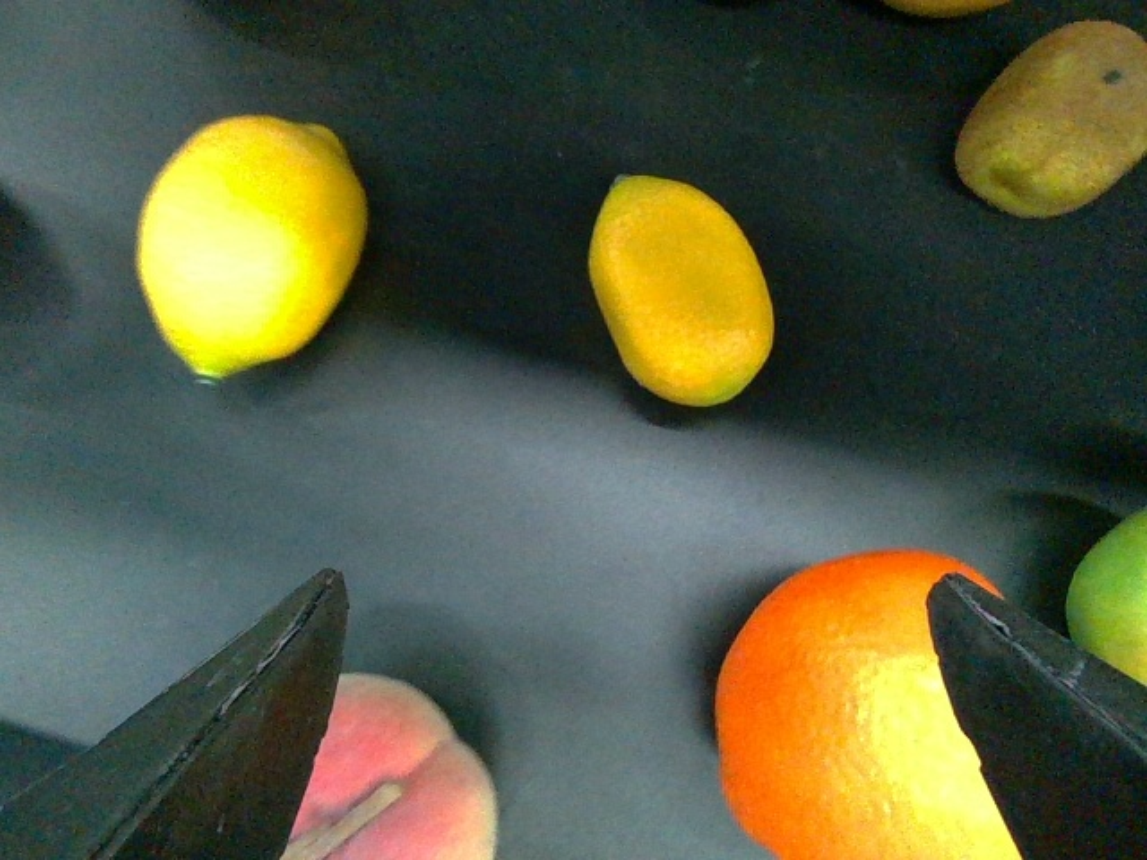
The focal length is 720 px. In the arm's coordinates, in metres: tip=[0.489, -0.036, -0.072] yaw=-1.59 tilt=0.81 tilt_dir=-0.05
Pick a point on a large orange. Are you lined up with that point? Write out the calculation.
Large orange: at (850, 762)
Spot straight below the gripper: (579, 627)
Gap right in the picture ≈ 0.062 m
Gap up in the picture ≈ -0.033 m
Picture right, in the arm's axes = (cos(yaw), sin(yaw)) = (cos(-1.59), sin(-1.59)) = (-0.019, -1.000)
Picture up, in the arm's axes = (-sin(yaw), cos(yaw)) = (1.000, -0.019)
Move = gap right × picture right + gap up × picture up = 0.062 × (-0.019, -1.000) + (-0.033) × (1.000, -0.019) = (-0.034, -0.061) m
New position = tip + move = (0.489, -0.036) + (-0.034, -0.061) = (0.455, -0.097) m
Distance to move = √((-0.034)² + (-0.061)²) = 0.070 m
Lined up (within 0.02 m)? 0.070 ≥ 0.02, so no
